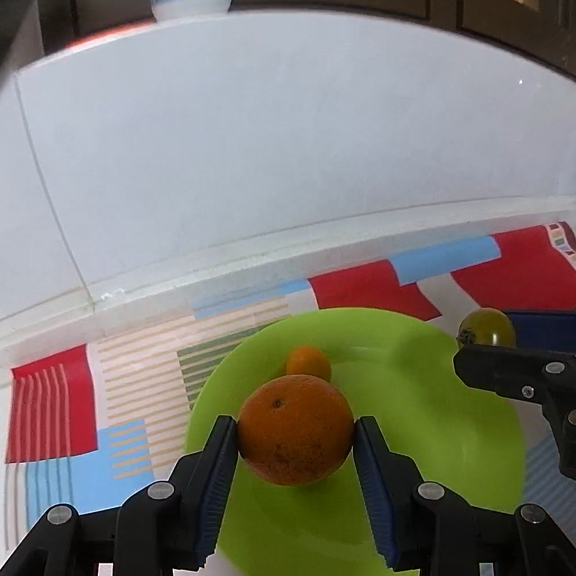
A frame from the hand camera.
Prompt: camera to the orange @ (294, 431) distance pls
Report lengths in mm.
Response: It's roughly 106 millimetres from the lens.

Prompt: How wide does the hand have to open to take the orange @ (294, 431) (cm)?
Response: Around 3.8 centimetres, I'd say.

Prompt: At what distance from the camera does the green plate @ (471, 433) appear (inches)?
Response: Depth: 8.3 inches.

